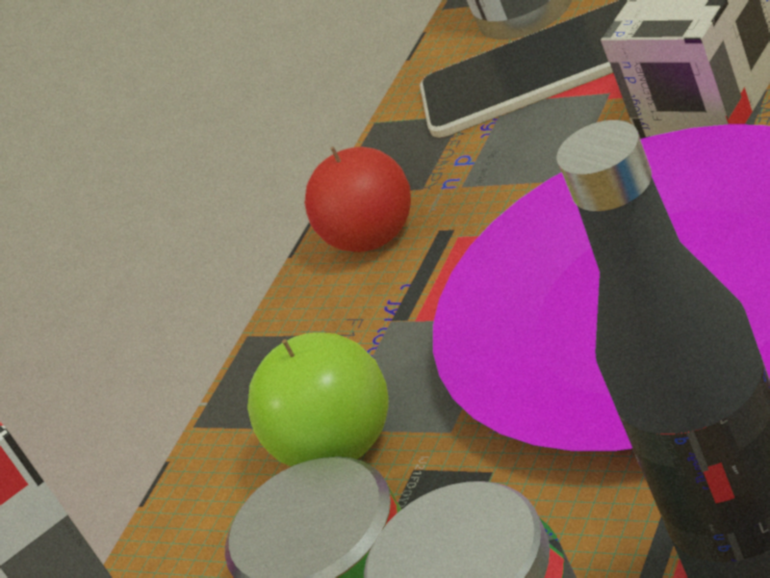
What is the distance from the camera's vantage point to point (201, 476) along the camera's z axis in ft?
3.142

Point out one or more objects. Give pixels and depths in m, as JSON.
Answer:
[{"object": "phone", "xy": [519, 72], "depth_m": 1.128}]

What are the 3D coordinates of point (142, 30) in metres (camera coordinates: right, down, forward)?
(-0.468, -0.500, 3.477)

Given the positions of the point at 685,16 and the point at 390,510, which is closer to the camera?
the point at 390,510

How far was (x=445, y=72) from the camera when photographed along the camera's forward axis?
1.162 m

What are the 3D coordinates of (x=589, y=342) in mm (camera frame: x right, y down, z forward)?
(104, 27, 914)

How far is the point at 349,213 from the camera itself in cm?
102.0

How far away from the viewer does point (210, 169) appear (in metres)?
2.976

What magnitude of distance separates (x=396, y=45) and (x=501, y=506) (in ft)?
7.894

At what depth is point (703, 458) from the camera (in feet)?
2.254

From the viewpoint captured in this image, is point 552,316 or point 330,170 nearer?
point 552,316

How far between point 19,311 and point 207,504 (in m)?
1.988

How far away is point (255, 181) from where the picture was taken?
2891mm

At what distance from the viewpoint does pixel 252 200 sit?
285.0 centimetres

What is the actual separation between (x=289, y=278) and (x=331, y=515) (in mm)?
254

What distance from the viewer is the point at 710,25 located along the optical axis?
0.969m

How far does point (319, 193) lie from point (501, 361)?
0.173 metres

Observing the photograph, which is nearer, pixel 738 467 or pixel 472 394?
pixel 738 467
